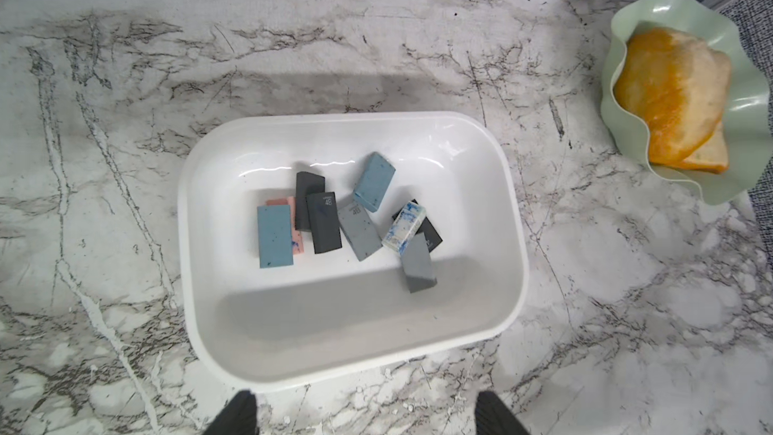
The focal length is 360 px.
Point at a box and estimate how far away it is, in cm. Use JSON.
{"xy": [193, 223], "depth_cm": 22.1}
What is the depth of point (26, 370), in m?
0.228
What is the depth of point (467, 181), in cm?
31.6
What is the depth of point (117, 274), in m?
0.250
